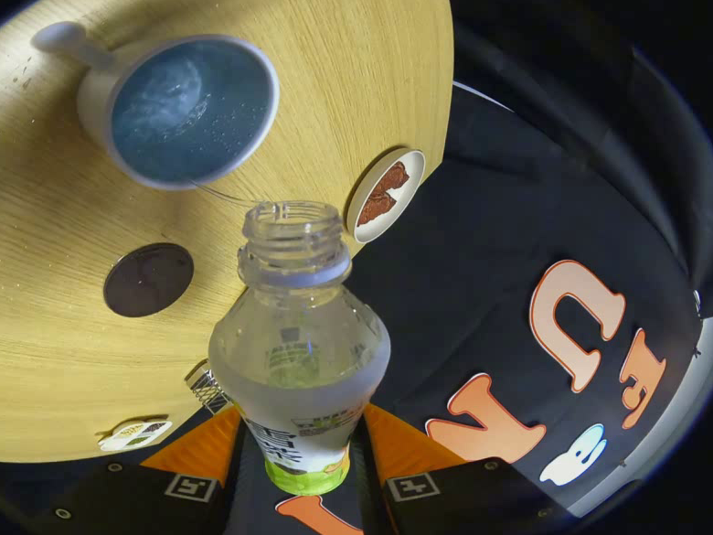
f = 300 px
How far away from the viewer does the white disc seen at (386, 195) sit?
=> 0.518m
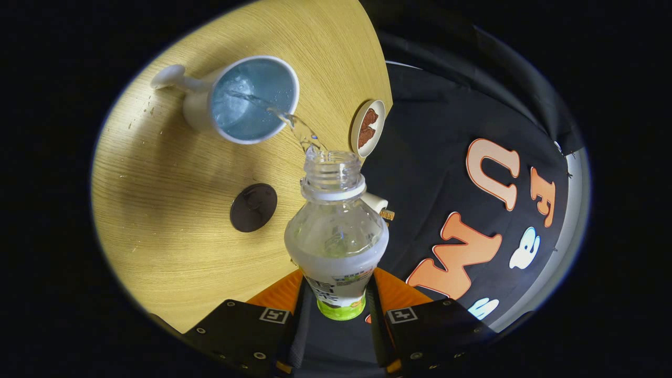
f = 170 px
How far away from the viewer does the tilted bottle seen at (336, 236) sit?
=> 0.083m
